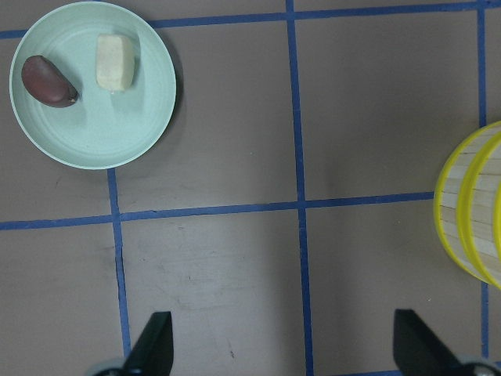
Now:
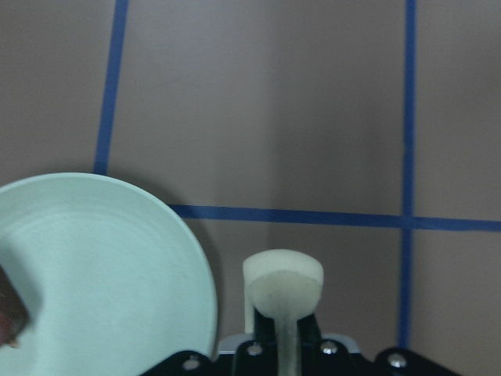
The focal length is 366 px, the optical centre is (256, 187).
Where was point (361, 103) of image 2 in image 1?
out of view
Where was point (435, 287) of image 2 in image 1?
[318, 53]
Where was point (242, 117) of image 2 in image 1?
out of view
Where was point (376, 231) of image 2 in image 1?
[275, 19]
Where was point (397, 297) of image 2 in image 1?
[293, 62]
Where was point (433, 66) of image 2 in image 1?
out of view
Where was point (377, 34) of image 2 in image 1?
out of view
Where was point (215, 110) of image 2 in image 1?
out of view
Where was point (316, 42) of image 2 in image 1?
out of view
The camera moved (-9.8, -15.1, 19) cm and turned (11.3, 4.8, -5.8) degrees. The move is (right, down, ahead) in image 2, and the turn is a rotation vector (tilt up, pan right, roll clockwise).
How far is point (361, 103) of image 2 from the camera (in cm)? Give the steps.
Match in image 1: out of view, so can't triangulate
Depth ≈ 30.9 cm
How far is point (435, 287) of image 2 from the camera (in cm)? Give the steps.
Match in image 1: (318, 53)
Lens distortion: small
With the camera's turn undone = (318, 53) rotated by (-11.3, -4.8, 5.8) degrees = (293, 136)
Disparity in y = 136 − 287 = -151 px
Pixels from centre = 136 − 187 = -51 px
Depth = (focal length × move down − pixels from centre × move ahead) / disparity = (366 × (-15.1) − (-51) × 19) / (-151) = (-5526.6 − (-969)) / (-151) = -4557.6 / (-151) = 30.2 cm
